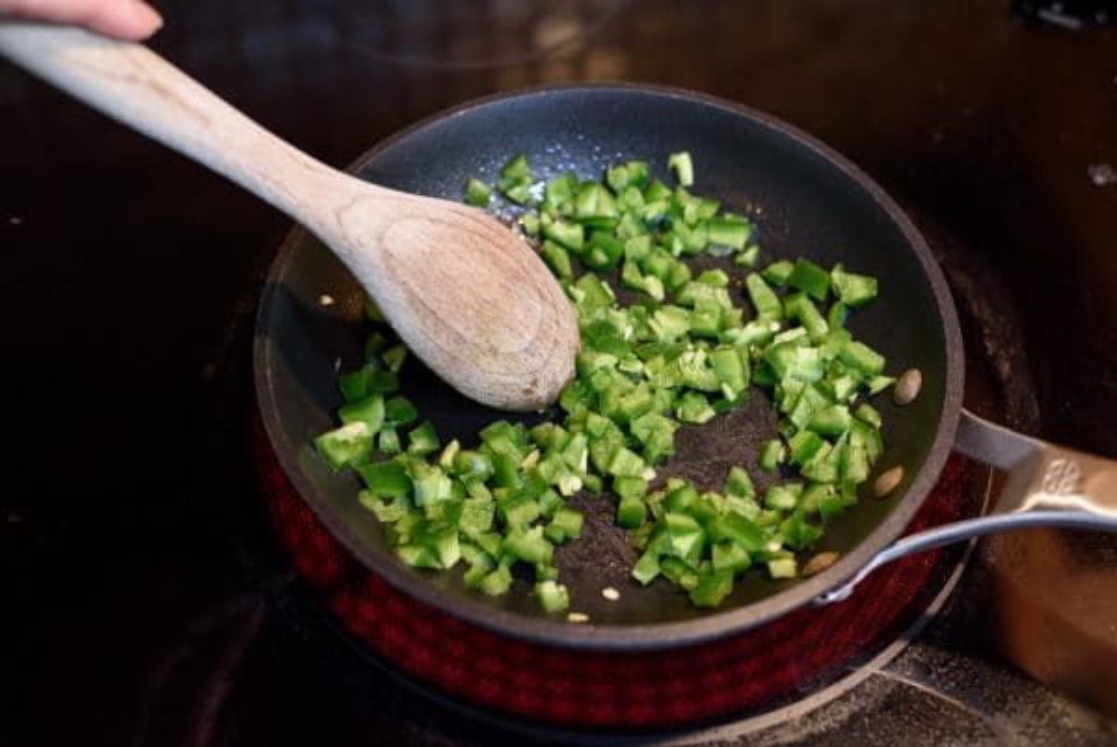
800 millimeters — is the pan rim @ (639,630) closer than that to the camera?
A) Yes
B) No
A
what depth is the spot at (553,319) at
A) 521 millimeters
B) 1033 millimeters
A
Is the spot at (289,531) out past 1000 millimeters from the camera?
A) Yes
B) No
B
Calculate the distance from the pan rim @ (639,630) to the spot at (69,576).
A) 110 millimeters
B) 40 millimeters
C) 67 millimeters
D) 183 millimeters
D
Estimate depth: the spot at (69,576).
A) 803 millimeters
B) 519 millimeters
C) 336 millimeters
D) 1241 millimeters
B
